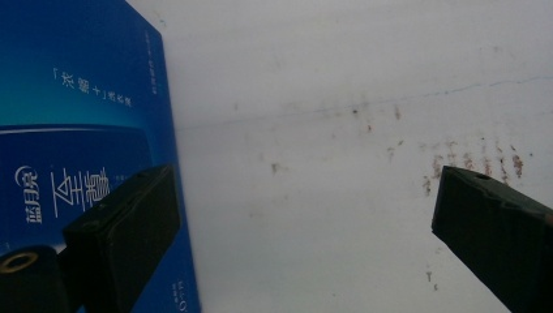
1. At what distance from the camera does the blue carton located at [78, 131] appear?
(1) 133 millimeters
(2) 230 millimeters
1
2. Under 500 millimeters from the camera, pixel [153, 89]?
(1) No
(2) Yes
2
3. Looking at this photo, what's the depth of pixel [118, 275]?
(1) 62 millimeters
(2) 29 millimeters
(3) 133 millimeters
1
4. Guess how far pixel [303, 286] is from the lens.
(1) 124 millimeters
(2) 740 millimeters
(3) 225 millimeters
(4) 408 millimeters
3
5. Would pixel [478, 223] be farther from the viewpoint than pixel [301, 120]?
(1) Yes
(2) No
2
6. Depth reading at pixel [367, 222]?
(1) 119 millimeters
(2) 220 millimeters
2
